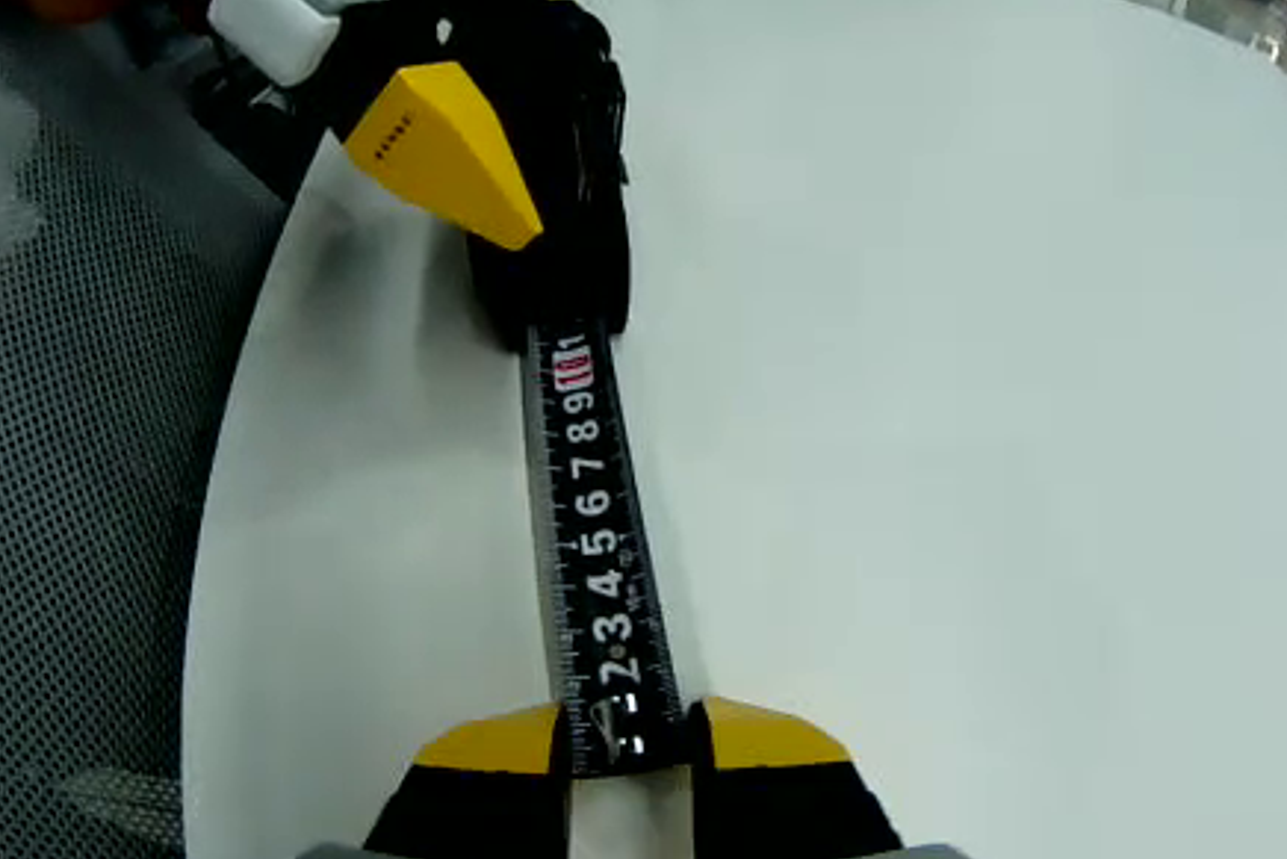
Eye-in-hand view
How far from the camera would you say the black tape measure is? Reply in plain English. The distance between the lens and the black tape measure is 11.7 cm.
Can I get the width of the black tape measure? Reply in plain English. A gripper closing on the black tape measure needs an opening of about 2.3 cm.
